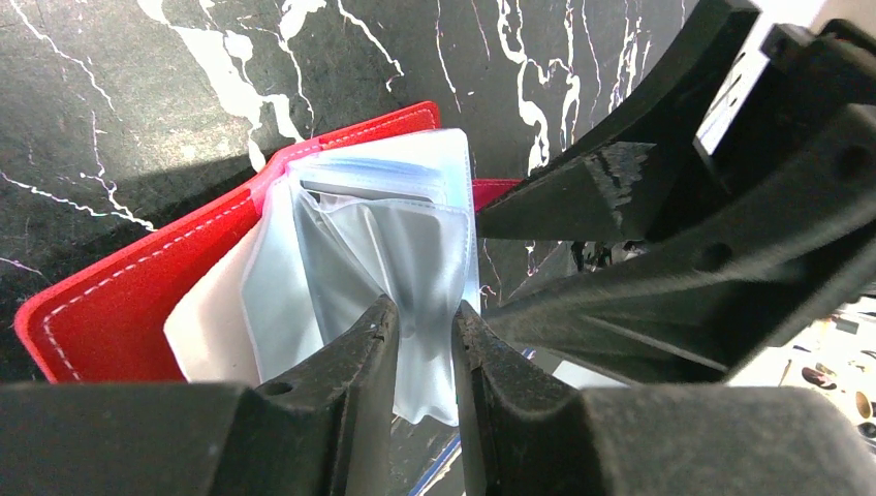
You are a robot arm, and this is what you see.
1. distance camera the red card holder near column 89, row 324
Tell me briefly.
About 4.4 in.
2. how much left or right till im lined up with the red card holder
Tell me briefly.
Close to 3.3 in to the left.
